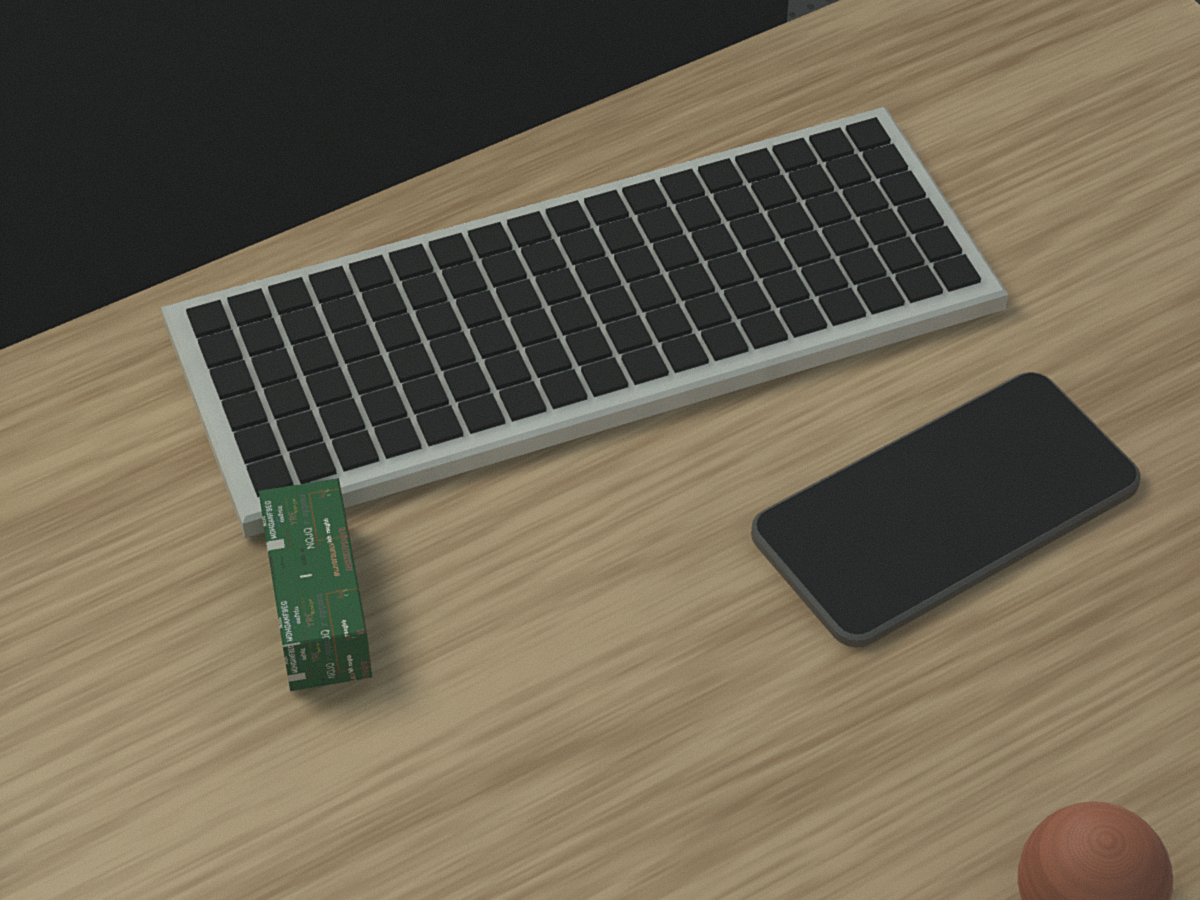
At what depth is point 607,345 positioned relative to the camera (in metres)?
1.129

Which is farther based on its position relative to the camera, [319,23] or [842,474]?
[319,23]

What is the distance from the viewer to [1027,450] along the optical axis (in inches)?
43.46

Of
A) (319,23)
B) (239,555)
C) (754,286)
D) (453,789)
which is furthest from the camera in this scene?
(319,23)

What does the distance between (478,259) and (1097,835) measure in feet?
1.319

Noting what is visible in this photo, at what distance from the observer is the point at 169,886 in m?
0.980

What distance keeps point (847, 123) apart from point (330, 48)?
0.410 metres

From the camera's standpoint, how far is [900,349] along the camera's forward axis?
1.150 meters

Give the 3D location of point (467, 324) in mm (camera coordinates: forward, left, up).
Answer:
(1136, 59, 56)

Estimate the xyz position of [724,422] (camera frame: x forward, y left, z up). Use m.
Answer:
(1.124, -0.055, 0.012)

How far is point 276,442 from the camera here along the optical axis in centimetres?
109.4

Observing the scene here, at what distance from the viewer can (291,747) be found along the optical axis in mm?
1019

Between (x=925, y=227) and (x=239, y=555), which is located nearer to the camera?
(x=239, y=555)

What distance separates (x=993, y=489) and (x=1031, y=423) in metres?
0.041

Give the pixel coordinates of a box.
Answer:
(315, 585)

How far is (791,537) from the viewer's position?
1.074m

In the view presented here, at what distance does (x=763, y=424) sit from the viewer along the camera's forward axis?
3.685ft

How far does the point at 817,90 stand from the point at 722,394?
202 mm
